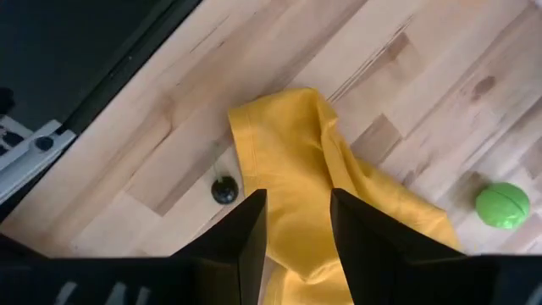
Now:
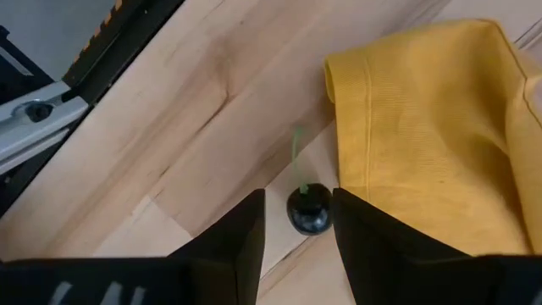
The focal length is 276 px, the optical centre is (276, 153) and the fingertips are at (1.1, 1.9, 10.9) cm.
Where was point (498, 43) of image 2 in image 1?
[316, 102]
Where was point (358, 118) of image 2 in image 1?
[247, 142]
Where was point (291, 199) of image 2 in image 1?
[213, 186]
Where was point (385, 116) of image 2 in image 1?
[261, 141]
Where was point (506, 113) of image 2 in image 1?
[321, 137]
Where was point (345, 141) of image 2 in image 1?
[242, 154]
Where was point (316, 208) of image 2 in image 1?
[227, 189]
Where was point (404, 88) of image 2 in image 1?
[271, 127]
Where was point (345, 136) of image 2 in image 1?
[241, 152]
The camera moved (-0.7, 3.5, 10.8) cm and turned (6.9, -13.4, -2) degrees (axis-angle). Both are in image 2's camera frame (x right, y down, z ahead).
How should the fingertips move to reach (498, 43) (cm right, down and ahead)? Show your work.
Match in image 1: (316, 102)
Lens distortion: small
Without the rotation = (316, 102) rotated by (-6.9, 13.4, 2) degrees = (386, 136)
Shift in x = 386 - 498 = -112 px
Pixels from centre = 386 - 276 = 110 px
Depth = (focal length * move right - pixels from centre * move ahead) / shift = (276 * (-0.7) - 110 * 10.8) / (-112) = (-193.2 - 1188) / (-112) = -1381.2 / (-112) = 12.3 cm
Right of the camera = (x - centre x) * depth / focal length = (498 - 276) * 12.3 / 276 = 9.9 cm
Down from the camera = (y - centre y) * depth / focal length = (43 - 153) * 12.3 / 276 = -4.9 cm
From the fingertips = (right, down, depth) - fingertips = (9.9, -4.9, 12.3) - (1.1, 1.9, 10.9) = (8.8, -6.8, 1.4) cm
Would the fingertips close on that exact spot? no
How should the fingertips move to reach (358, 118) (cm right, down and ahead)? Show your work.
Match in image 1: (247, 142)
Lens distortion: small
Without the rotation = (247, 142) rotated by (-6.9, 13.4, 2) degrees = (312, 176)
Shift in y = 176 - 118 = 58 px
Pixels from centre = 176 - 153 = 23 px
Depth = (focal length * move down - pixels from centre * move ahead) / shift = (276 * 3.5 - 23 * 10.8) / 58 = (966 - 248.4) / 58 = 717.6 / 58 = 12.4 cm
Right of the camera = (x - centre x) * depth / focal length = (358 - 276) * 12.4 / 276 = 3.7 cm
Down from the camera = (y - centre y) * depth / focal length = (118 - 153) * 12.4 / 276 = -1.6 cm
From the fingertips = (right, down, depth) - fingertips = (3.7, -1.6, 12.4) - (1.1, 1.9, 10.9) = (2.6, -3.5, 1.5) cm
Would the fingertips close on that exact spot? no
